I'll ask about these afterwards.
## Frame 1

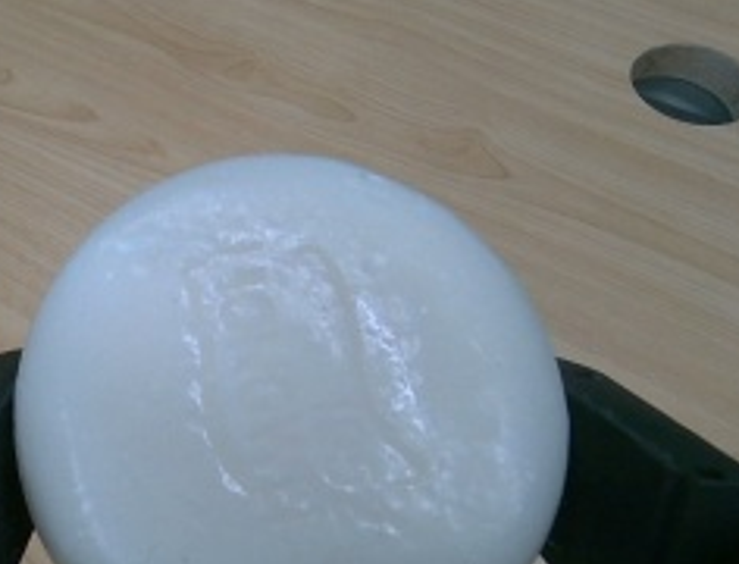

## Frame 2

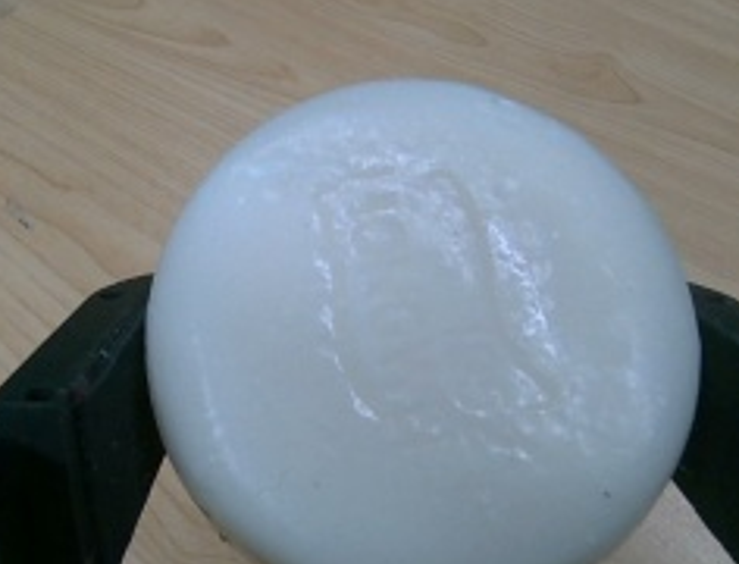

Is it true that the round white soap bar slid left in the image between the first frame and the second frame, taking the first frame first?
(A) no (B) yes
A
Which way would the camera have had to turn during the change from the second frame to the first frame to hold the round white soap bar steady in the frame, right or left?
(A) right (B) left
B
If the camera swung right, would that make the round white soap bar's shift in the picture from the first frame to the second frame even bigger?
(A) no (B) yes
A
